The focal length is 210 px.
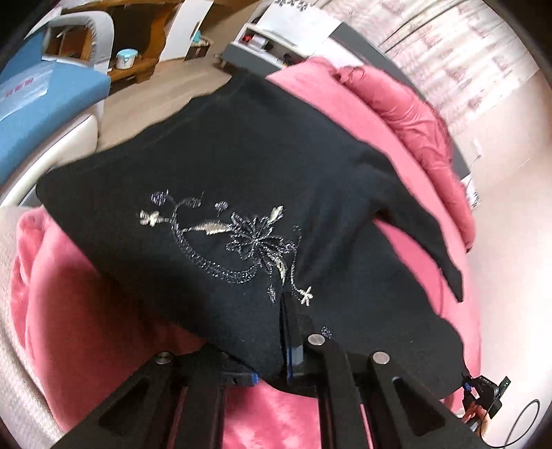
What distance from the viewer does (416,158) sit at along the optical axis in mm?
925

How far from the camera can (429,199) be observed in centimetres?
67.0

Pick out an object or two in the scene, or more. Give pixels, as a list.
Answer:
- black pants (241, 180)
- silver embroidered flower (255, 241)

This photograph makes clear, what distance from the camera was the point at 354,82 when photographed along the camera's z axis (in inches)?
30.07

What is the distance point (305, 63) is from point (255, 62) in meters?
0.618

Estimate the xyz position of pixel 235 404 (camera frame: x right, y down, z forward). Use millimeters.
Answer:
(-23, 104, 104)

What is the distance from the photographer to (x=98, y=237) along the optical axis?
8.7 cm

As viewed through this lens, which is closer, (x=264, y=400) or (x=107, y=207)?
(x=107, y=207)

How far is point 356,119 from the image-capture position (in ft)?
1.706

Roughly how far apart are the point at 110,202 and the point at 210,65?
1.789m

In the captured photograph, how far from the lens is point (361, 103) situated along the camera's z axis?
2.527 feet

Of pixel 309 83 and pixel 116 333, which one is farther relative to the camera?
pixel 309 83

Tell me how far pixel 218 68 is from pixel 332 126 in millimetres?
1603

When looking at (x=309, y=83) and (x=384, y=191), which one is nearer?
(x=384, y=191)

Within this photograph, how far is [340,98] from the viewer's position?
565 millimetres

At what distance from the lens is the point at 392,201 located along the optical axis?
25.4 centimetres

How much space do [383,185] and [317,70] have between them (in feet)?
2.793

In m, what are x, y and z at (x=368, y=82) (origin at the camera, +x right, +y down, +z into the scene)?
(0.478, -0.780, 0.749)
